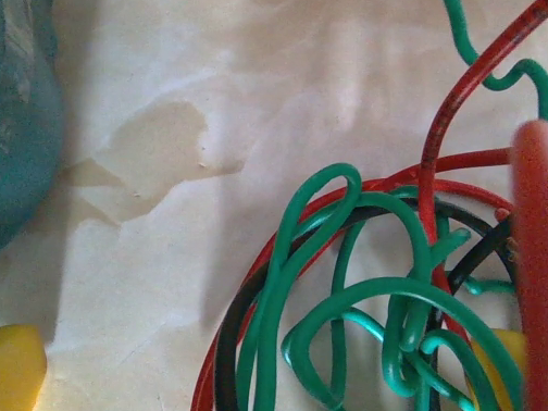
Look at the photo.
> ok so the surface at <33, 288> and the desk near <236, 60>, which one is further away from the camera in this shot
Probably the desk near <236, 60>.
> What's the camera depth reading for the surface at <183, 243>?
Estimated at 107 mm.
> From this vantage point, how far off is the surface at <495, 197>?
That's 118 mm.
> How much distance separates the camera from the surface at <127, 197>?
About 108 mm from the camera.
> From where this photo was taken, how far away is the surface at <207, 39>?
Maybe 123 mm.
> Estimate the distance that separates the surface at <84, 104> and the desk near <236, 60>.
My estimate is 44 mm.
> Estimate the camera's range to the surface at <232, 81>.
120 mm from the camera.
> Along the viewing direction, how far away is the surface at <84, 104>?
The surface at <84, 104> sits about 113 mm away.
